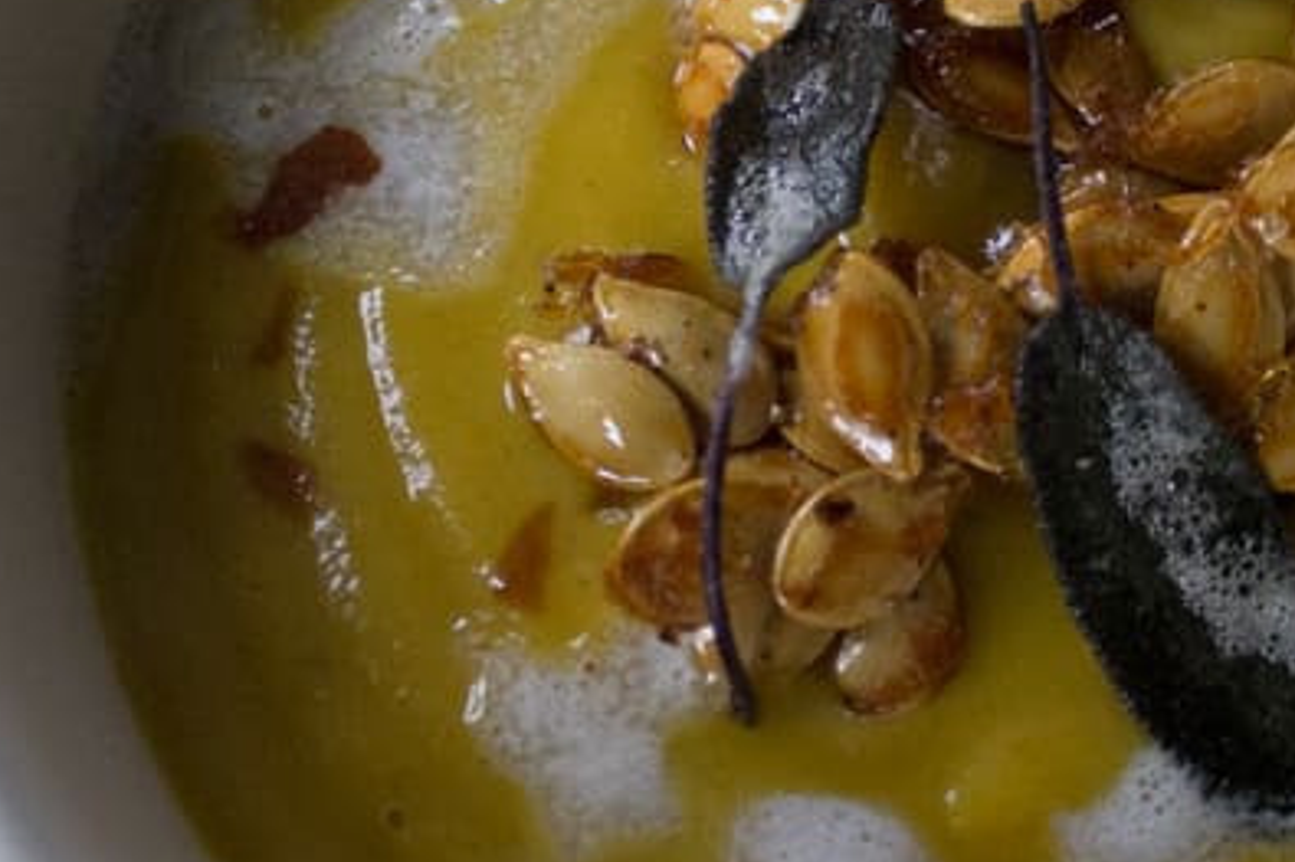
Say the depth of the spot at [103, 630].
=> 30.2 cm
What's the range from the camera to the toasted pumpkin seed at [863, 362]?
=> 30.6 cm
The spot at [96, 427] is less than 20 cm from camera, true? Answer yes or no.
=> no
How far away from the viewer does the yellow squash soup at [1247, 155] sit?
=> 31.7 cm
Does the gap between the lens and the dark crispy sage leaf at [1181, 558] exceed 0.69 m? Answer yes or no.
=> no
